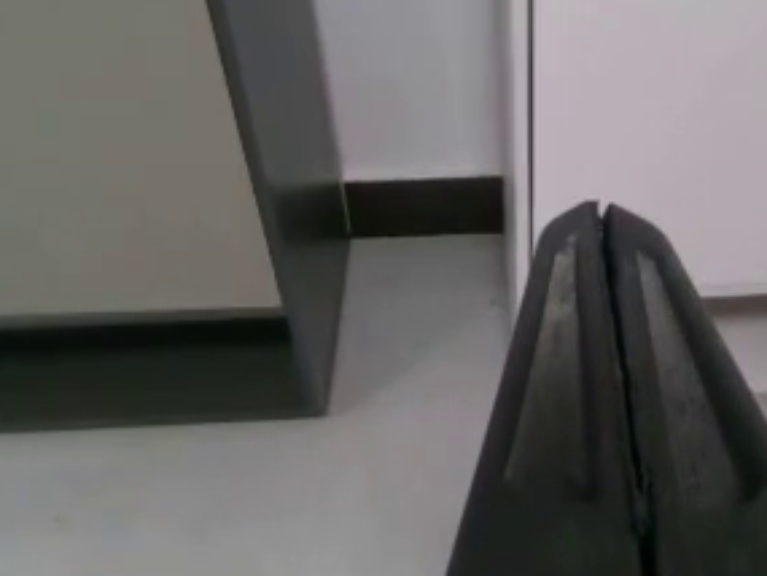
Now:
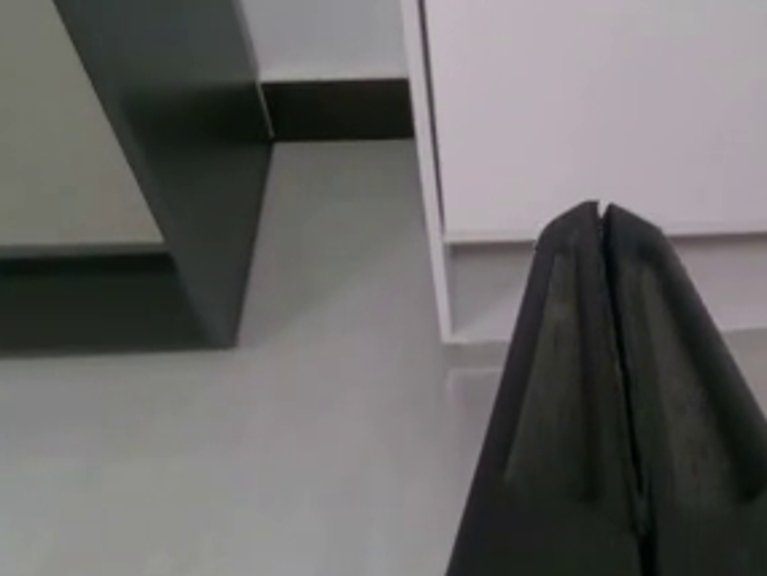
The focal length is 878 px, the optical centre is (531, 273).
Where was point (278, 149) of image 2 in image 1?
[355, 244]
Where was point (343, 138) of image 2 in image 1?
[414, 234]
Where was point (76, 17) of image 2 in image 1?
[240, 101]
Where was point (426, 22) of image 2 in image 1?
[530, 103]
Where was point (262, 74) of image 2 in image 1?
[345, 174]
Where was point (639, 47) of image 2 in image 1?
[707, 122]
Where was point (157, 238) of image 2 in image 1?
[276, 302]
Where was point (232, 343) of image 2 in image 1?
[324, 411]
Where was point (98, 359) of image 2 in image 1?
[201, 426]
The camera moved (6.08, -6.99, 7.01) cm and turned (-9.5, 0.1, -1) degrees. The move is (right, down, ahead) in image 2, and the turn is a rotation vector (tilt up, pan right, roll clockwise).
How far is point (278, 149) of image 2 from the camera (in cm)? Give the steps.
Match in image 1: (355, 244)
Lens distortion: small
Without the rotation = (355, 244) rotated by (9.5, -0.1, 1) degrees = (352, 93)
Disparity in x = 352 - 278 = 74 px
Pixels from centre = 352 - 531 = -179 px
Depth = (focal length * move right - pixels from centre * move ahead) / disparity = (878 * 6.08 - (-179) * 7.01) / 74 = (5338.24 - (-1254.79)) / 74 = 6593.03 / 74 = 89.1 cm
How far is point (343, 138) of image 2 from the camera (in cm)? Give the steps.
Match in image 1: (414, 234)
Lens distortion: small
Without the rotation = (414, 234) rotated by (9.5, -0.1, 1) degrees = (412, 84)
Disparity in x = 412 - 343 = 69 px
Pixels from centre = 412 - 531 = -119 px
Depth = (focal length * move right - pixels from centre * move ahead) / disparity = (878 * 6.08 - (-119) * 7.01) / 69 = (5338.24 - (-834.19)) / 69 = 6172.43 / 69 = 89.5 cm
